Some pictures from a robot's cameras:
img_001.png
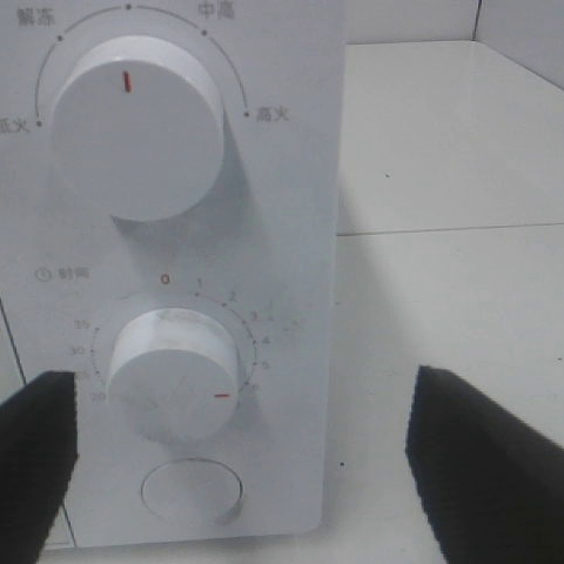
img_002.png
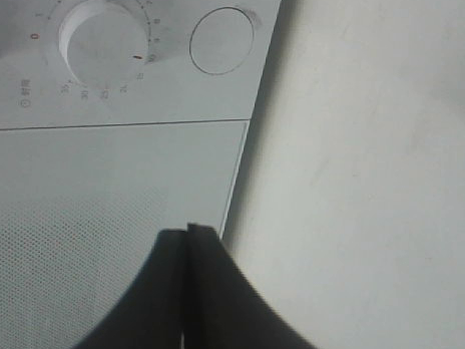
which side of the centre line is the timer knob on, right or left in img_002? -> left
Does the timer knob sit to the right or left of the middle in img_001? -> left
